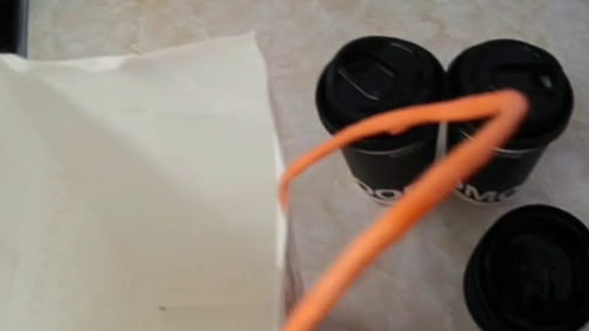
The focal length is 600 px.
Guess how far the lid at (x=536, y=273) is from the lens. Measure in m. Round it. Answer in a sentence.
Seen from the camera, the lid at (x=536, y=273) lies at a depth of 0.39 m.
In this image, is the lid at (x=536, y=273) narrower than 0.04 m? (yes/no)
no
